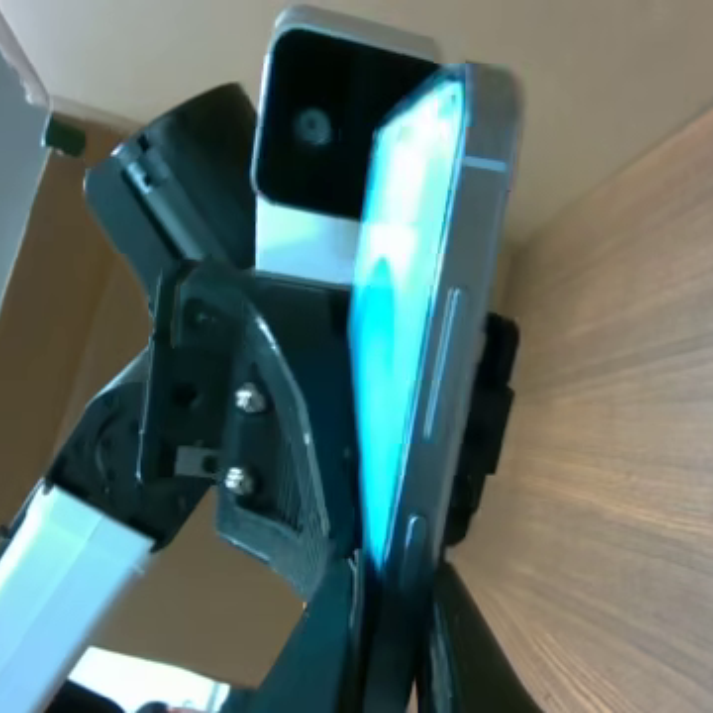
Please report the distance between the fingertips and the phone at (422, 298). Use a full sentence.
The gap between the jaw tips and the phone at (422, 298) is about 4.5 centimeters.
